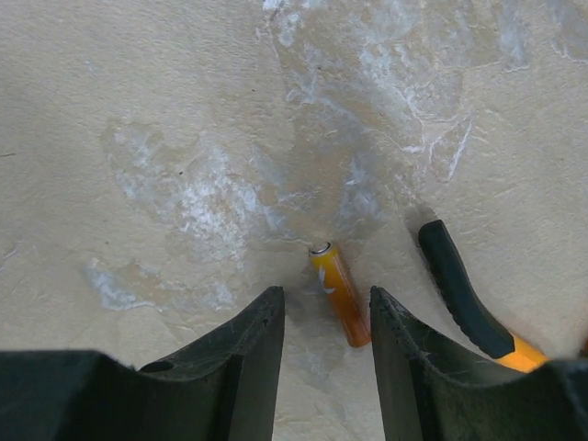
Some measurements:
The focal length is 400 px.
[request] does the desk at x=119, y=138 sit further than 20 cm away from the lens
Return a boolean.
[reply] False
[request] For this image, determine the depth of point x=352, y=231. (Unit: cm)
[reply] 14.6 cm
[request] Depth reading at point x=513, y=197? (Unit: cm)
[reply] 13.7 cm
[request] Checking: how far is point x=355, y=89 from my camera right now? (Unit: cm)
[reply] 13.0 cm
[request] How far does point x=237, y=120 lie from the point of view of this shot? (Unit: cm)
[reply] 13.6 cm
[request] Give the depth of point x=340, y=229 relative to the camera. (Unit: cm)
[reply] 14.6 cm
[request] What's the camera's distance to point x=349, y=254? (Unit: cm)
[reply] 14.9 cm
[request] Distance between the desk at x=119, y=138 and point x=355, y=89 please
(Unit: cm)
[reply] 8.0 cm
